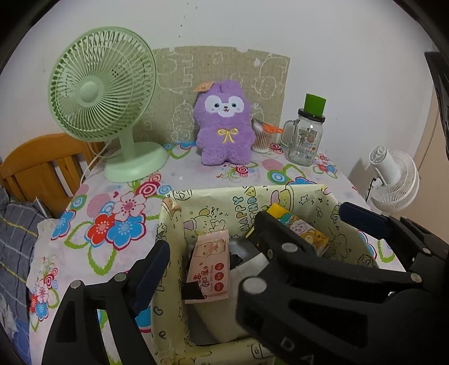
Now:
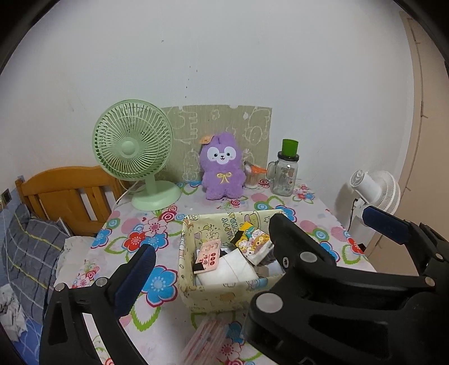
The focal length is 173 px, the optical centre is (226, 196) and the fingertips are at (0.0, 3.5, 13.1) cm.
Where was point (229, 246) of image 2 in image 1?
[242, 244]
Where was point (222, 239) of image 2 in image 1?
[230, 230]
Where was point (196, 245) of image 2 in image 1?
[188, 239]
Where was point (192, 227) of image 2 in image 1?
[180, 213]
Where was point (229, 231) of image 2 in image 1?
[244, 217]
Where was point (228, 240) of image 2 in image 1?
[239, 232]
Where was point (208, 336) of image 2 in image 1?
out of view
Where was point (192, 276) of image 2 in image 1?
[182, 308]
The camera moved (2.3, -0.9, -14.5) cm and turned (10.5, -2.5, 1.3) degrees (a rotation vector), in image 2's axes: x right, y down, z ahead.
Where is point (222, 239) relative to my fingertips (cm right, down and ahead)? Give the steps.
Match in image 1: (230, 230)
Lens distortion: small
Corrected for the turn = (230, 230) rotated by (-10.5, 2.5, -1.3) degrees = (239, 264)
Disparity in y = 264 - 239 = 25 px
Pixels from centre = 264 - 196 = 68 px
Depth = (focal length * move down - pixels from centre * move ahead) / disparity = (173 * (-0.9) - 68 * (-14.5)) / 25 = (-155.7 - (-986)) / 25 = 830.3 / 25 = 33.2 cm
Right of the camera ≈ -0.8 cm
Down from the camera ≈ 8.4 cm
From the fingertips = (right, down, depth) - fingertips = (-0.8, 8.4, 33.2) - (0.0, 3.5, 13.1) = (-0.8, 4.9, 20.1) cm
Between the fingers? no
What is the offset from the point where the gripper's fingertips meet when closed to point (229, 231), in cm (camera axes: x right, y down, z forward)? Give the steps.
Match in image 1: (244, 217)
Lens distortion: small
Corrected for the turn = (244, 217) rotated by (-10.5, 2.5, -1.3) degrees = (253, 250)
Disparity in x = 253 - 229 = 24 px
Pixels from centre = 253 - 226 = 27 px
Depth = (focal length * move right - pixels from centre * move ahead) / disparity = (173 * 2.3 - 27 * (-14.5)) / 24 = (397.9 - (-391.5)) / 24 = 789.4 / 24 = 32.9 cm
Right of the camera ≈ 0.7 cm
Down from the camera ≈ 6.8 cm
From the fingertips = (right, down, depth) - fingertips = (0.7, 6.8, 32.9) - (0.0, 3.5, 13.1) = (0.7, 3.3, 19.8) cm
Between the fingers? no
